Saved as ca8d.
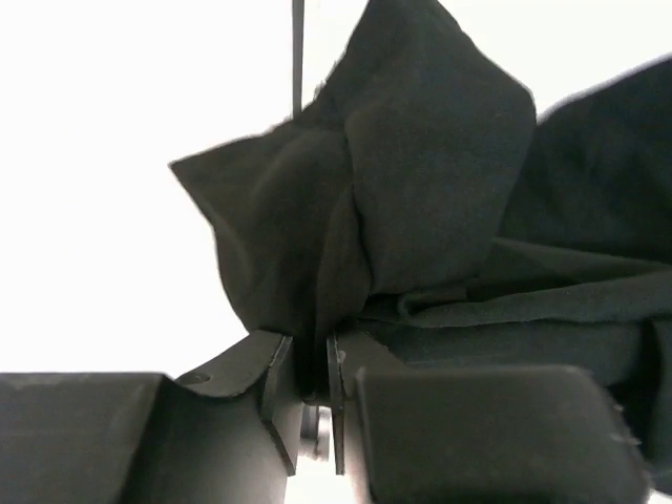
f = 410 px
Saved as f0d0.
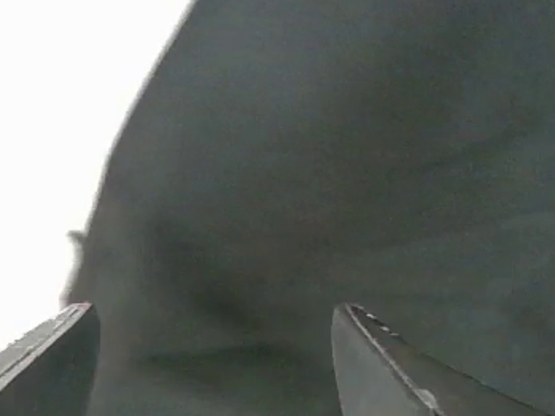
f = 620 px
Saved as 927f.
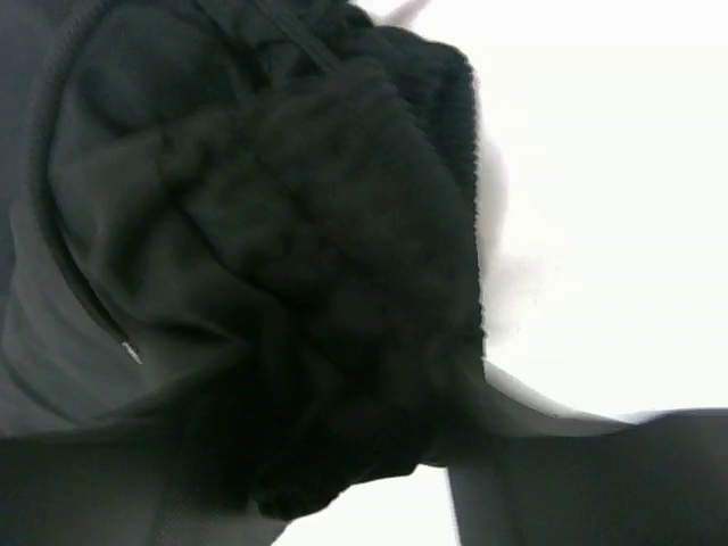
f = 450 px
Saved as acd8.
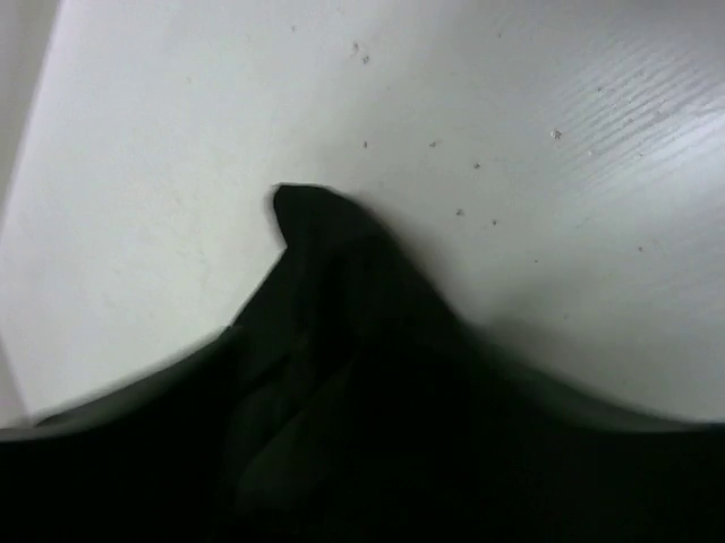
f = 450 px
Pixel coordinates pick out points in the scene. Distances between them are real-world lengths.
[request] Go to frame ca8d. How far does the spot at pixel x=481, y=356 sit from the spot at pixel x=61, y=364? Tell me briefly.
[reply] About 512 mm apart.
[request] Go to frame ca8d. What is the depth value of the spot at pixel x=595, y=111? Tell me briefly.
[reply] 227 mm, roughly.
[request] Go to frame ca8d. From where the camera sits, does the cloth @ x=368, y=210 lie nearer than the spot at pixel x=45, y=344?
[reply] yes
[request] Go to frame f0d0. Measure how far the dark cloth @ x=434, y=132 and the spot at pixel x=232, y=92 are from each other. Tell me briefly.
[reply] approx 60 mm
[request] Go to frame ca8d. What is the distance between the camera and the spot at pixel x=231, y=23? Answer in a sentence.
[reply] The depth is 332 mm.
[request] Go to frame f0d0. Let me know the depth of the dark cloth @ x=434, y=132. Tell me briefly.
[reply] Roughly 179 mm from the viewpoint.
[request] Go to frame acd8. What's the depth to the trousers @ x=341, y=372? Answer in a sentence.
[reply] Its depth is about 194 mm.
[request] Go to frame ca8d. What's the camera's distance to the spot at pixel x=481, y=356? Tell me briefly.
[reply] 168 mm from the camera.
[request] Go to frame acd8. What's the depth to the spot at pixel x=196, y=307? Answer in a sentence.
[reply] I'd say 313 mm.
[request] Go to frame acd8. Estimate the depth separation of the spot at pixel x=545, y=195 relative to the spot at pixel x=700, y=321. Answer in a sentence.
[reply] The spot at pixel x=545, y=195 is 22 mm farther back.
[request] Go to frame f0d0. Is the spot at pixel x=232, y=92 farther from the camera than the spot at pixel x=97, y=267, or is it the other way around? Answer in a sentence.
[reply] I think the spot at pixel x=97, y=267.
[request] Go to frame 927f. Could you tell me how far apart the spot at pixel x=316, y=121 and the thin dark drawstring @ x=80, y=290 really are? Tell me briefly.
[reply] Looks like 107 mm.
